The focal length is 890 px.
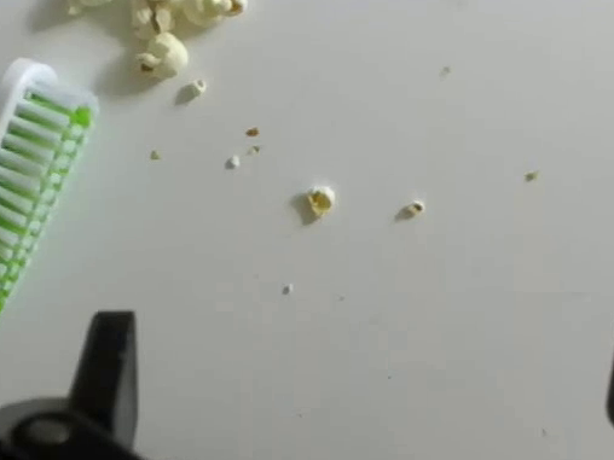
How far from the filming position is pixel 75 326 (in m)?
0.35

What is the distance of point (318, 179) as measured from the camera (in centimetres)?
35.7

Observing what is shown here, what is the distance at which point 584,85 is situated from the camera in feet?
1.21

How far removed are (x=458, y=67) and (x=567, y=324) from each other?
11.6 cm

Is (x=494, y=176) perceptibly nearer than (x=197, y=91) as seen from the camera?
No

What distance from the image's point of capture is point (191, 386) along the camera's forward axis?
0.36 metres

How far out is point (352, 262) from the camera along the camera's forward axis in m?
0.36

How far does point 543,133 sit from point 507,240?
4.5 centimetres

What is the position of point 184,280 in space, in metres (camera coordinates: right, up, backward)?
(-0.049, -0.020, -0.353)

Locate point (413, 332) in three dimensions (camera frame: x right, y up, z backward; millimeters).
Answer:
(43, -42, -372)

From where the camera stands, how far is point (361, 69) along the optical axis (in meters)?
0.35

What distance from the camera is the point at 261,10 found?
344mm

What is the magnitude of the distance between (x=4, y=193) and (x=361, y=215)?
141 millimetres

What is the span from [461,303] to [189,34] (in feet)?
0.51

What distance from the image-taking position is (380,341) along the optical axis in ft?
1.21

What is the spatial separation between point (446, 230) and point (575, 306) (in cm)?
6.4

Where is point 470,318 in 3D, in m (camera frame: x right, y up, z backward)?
(0.066, -0.036, -0.375)

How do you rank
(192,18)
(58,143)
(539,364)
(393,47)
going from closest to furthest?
(58,143)
(192,18)
(393,47)
(539,364)

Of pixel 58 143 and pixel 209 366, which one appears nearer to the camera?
pixel 58 143

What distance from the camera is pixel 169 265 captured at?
1.153ft

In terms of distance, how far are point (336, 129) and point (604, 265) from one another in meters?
0.12

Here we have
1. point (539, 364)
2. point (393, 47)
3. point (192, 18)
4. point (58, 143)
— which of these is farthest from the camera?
point (539, 364)

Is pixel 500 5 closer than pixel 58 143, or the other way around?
pixel 58 143
